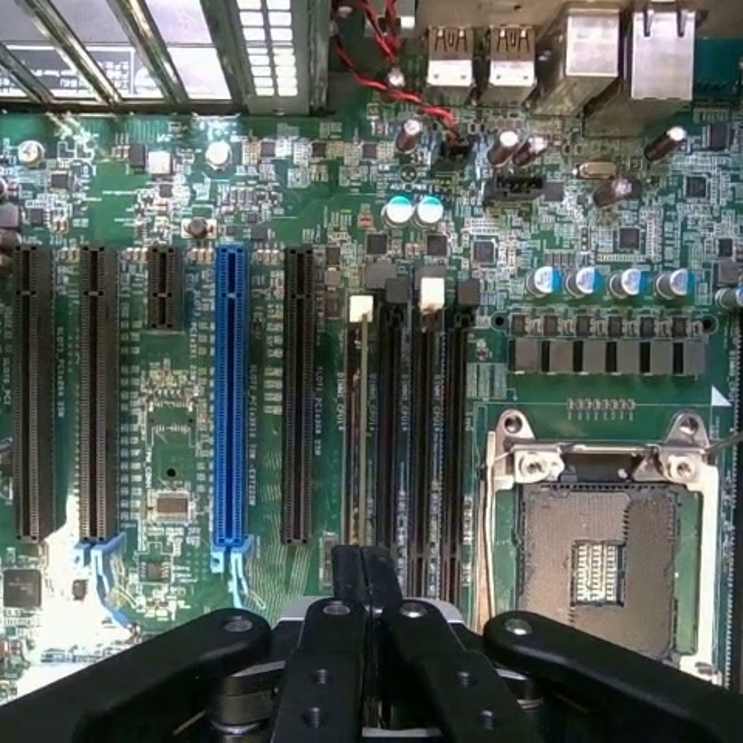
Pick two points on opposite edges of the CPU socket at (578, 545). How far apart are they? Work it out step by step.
Real size ≈ 7.6 cm
Edge pixels: (483, 545), (717, 545)
Size in pixels = 717 − 483 = 234 px
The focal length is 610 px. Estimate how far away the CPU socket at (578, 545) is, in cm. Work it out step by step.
Depth = focal length × real size ÷ size in pixels = 610 × 7.6 ÷ 234 = 19.8 cm
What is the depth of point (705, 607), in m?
0.193
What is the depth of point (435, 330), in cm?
18.7
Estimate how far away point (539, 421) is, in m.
0.192
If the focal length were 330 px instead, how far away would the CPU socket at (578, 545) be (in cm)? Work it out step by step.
Depth = focal length × real size ÷ size in pixels = 330 × 7.6 ÷ 234 = 10.7 cm
